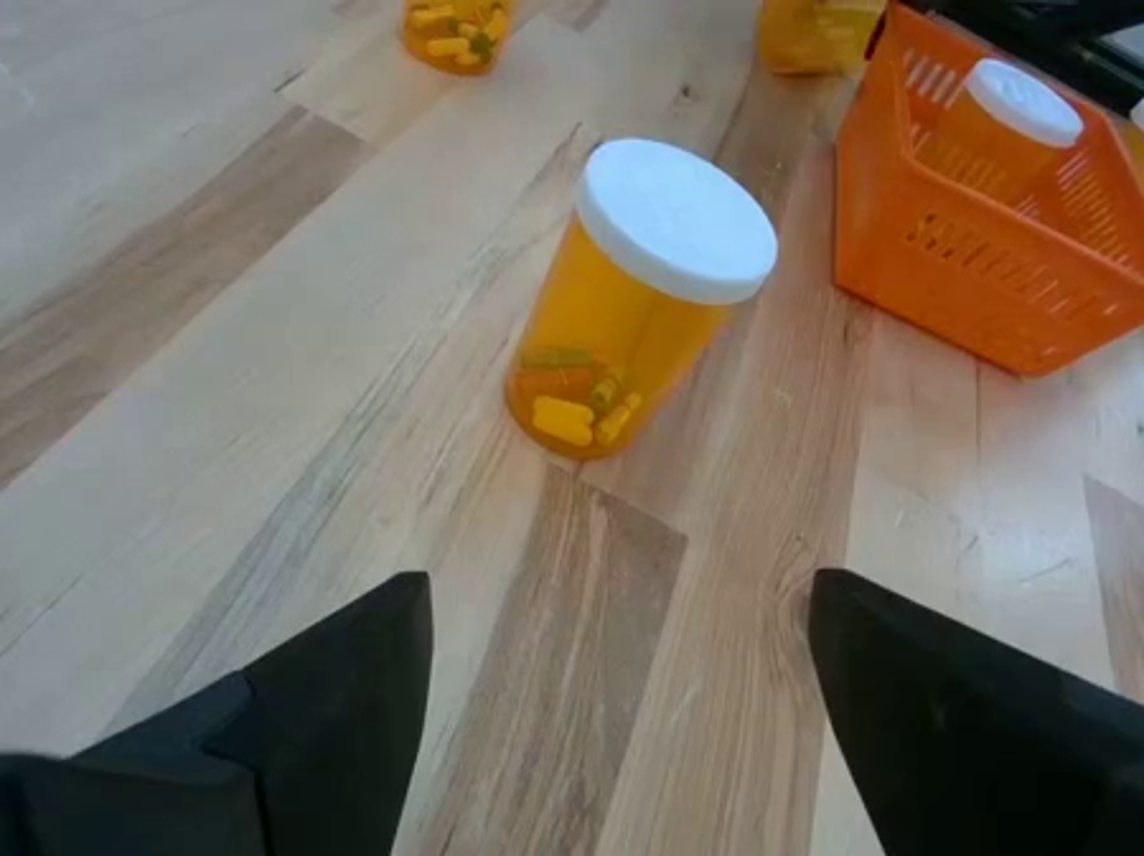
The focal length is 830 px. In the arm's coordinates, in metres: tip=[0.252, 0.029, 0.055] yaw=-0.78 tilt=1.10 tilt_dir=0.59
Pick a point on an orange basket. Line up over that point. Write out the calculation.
Orange basket: pixel (1033, 280)
Where the gripper would land: (484, 779)
Gap right in the image ≈ 0.173 m
Gap up in the image ≈ 0.177 m
Image right, in the arm's axes = (cos(yaw), sin(yaw)) = (cos(-0.78), sin(-0.78)) = (0.711, -0.703)
Image up, in the arm's axes = (-sin(yaw), cos(yaw)) = (0.703, 0.711)
Move = gap right × image right + gap up × image up = 0.173 × (0.711, -0.703) + 0.177 × (0.703, 0.711) = (0.247, 0.004) m
New position = tip + move = (0.252, 0.029) + (0.247, 0.004) = (0.499, 0.033) m
Length of the move = √(0.247² + 0.004²) = 0.247 m
Lined up before moving (within 0.02 m)? 0.247 ≥ 0.02, so no
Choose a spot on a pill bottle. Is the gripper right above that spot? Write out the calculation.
Pill bottle: pixel (664, 257)
Where the gripper would land: (484, 779)
Gap right in the image ≈ 0.010 m
Gap up in the image ≈ 0.078 m
Image right, in the arm's axes = (cos(yaw), sin(yaw)) = (cos(-0.78), sin(-0.78)) = (0.711, -0.703)
Image up, in the arm's axes = (-sin(yaw), cos(yaw)) = (0.703, 0.711)
Move = gap right × image right + gap up × image up = 0.010 × (0.711, -0.703) + 0.078 × (0.703, 0.711) = (0.062, 0.048) m
New position = tip + move = (0.252, 0.029) + (0.062, 0.048) = (0.314, 0.077) m
Length of the move = √(0.062² + 0.048²) = 0.078 m
Lined up (within 0.02 m)? 0.078 ≥ 0.02, so no
